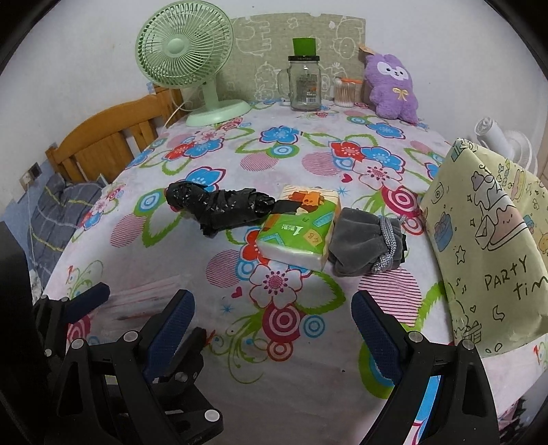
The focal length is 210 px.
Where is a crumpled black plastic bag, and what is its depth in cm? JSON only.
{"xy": [219, 208], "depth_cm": 18.5}
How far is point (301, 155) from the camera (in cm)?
28.3
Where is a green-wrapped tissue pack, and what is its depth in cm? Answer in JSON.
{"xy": [301, 227], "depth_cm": 15.8}
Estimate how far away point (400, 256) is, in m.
0.131
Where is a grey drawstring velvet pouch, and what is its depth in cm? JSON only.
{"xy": [368, 241], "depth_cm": 13.4}
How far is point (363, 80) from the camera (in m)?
0.439
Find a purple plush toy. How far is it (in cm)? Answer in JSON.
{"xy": [391, 88], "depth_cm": 35.2}
